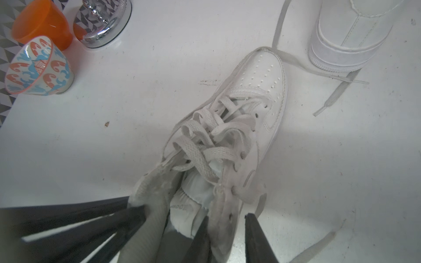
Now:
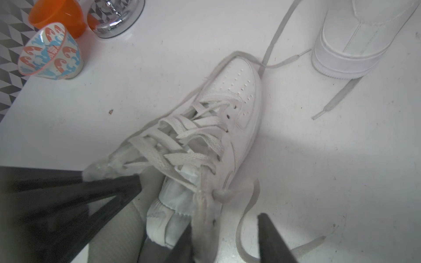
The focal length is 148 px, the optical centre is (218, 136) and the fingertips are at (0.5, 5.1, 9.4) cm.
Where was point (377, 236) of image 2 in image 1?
[388, 228]
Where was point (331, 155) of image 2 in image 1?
[335, 151]
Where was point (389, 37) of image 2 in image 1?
[387, 27]
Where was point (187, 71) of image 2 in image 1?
[182, 76]
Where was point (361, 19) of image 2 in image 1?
[359, 12]
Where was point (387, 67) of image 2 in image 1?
[386, 57]
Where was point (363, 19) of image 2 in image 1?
[362, 11]
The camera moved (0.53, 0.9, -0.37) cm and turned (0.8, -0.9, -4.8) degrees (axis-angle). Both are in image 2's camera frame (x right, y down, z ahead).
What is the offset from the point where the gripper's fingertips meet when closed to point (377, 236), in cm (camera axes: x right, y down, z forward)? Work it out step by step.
Match in image 1: (388, 228)
Lens distortion: small, but non-square pixels can throw off triangulation
Depth ≈ 14.3 cm
Right of the camera ≈ 15.5 cm
Down from the camera ≈ 9.1 cm
Offset = (right, down, depth) - fingertips = (15.5, 9.1, 14.3) - (0.5, 5.1, 9.4) = (15.0, 4.0, 4.9) cm
Would the fingertips close on that exact spot? no
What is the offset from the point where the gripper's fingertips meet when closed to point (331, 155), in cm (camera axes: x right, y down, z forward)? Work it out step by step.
Match in image 1: (335, 151)
Lens distortion: small
With the camera's turn undone = (335, 151) rotated by (-0.8, 0.9, 4.8) degrees = (337, 163)
Disparity in y = 163 - 155 = 8 px, too small to triangulate
Depth ≈ 17.2 cm
Right of the camera = (x - centre x) * depth / focal length = (331 - 218) * 17.2 / 148 = 13.1 cm
Down from the camera = (y - centre y) * depth / focal length = (155 - 136) * 17.2 / 148 = 2.2 cm
Offset = (right, down, depth) - fingertips = (13.1, 2.2, 17.2) - (0.5, 5.1, 9.4) = (12.6, -2.9, 7.8) cm
Would the fingertips close on that exact spot? no
